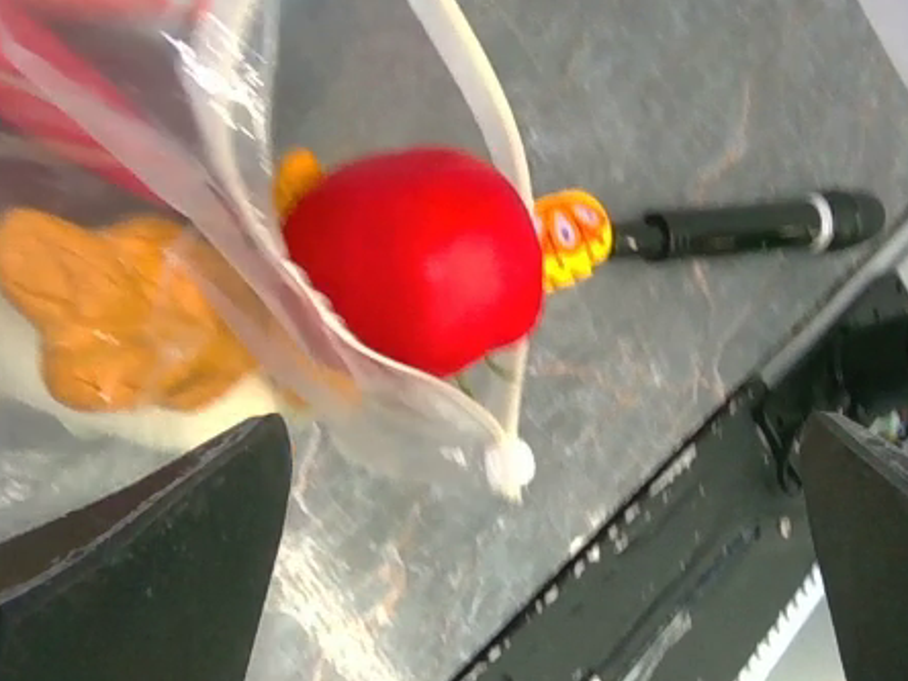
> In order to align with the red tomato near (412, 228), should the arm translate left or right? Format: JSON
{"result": "left"}
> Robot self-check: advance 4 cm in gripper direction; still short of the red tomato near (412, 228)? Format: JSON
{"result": true}
